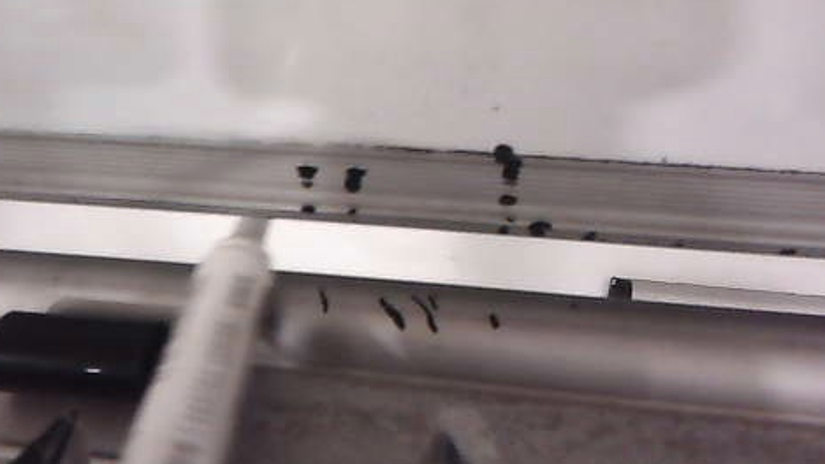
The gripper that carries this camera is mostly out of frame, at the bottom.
### Hey, is the hand aimed at the black cap to within about 3 cm? True or false?
False

### so is the silver whiteboard tray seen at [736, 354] left of the tool tip or what
True or false?
False

### Along the approach vector, what's the offset from the TCP to the silver whiteboard tray? Answer in a sentence.
It's 4.2 cm.

### What's the approach distance from the fingertips to the black cap? Tell me briefly.
About 4.4 cm.

